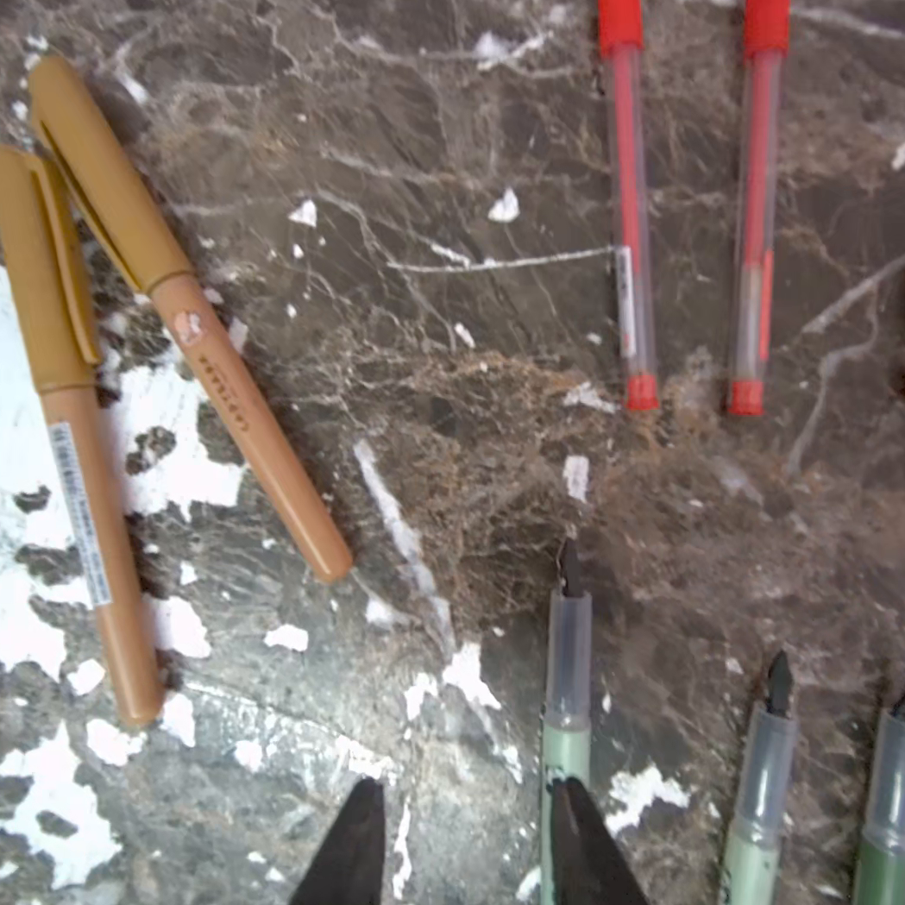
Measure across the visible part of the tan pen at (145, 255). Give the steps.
Actual size ~ 13.8 cm
Endpoints: (36, 66), (333, 579)
Size in pixels = sqrt((333 - 36)**2 + (579 - 66)**2) = 593 px
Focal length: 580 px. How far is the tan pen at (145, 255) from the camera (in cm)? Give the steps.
Distance = focal length * actual size / size in pixels = 580 * 13.8 / 593 = 13.5 cm
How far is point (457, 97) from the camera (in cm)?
15.2
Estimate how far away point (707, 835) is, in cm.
15.5
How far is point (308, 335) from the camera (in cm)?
15.3
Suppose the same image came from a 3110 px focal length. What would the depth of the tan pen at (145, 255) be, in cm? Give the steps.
Distance = focal length * actual size / size in pixels = 3110 * 13.8 / 593 = 72.4 cm
